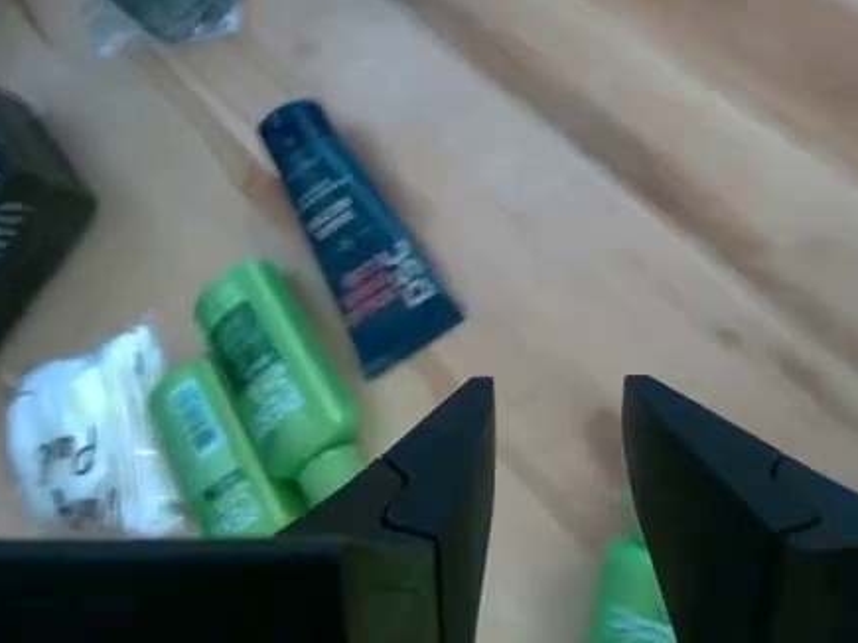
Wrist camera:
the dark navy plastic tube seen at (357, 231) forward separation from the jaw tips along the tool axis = 12.7 cm
